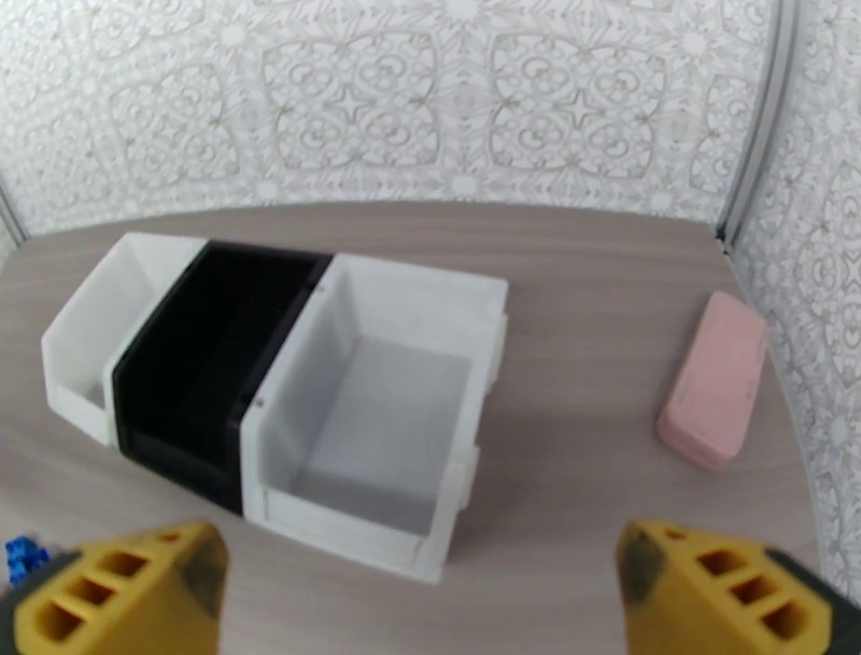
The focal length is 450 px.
**Question:** Is the fingertip distance to the pink block at (704, 419) shorter than 50 centimetres? True or false?
**Answer:** true

